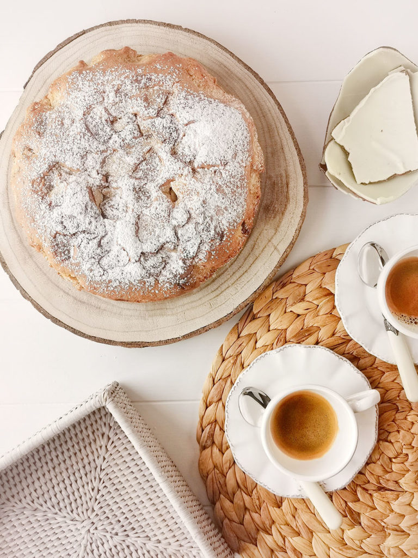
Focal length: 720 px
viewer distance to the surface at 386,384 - 63 centimeters
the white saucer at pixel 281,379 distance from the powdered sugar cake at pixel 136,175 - 21 centimeters
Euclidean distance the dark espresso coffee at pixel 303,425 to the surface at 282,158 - 23 centimeters
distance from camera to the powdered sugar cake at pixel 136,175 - 58 centimeters
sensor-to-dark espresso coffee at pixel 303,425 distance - 61 centimeters
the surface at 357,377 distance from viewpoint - 61 centimeters
